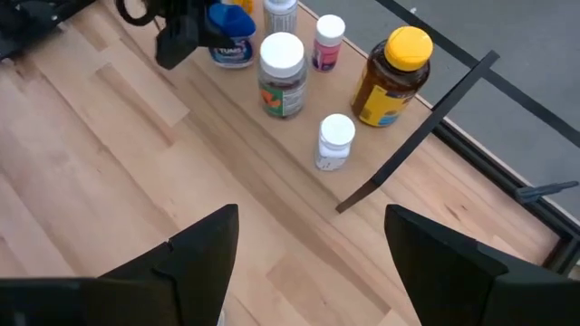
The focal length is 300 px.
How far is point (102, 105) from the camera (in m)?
0.489
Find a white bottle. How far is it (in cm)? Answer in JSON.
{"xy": [337, 126], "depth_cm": 33.6}
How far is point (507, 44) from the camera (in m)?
1.536
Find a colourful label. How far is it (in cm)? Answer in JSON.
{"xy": [385, 104], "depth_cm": 35.9}
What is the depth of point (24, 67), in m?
0.510
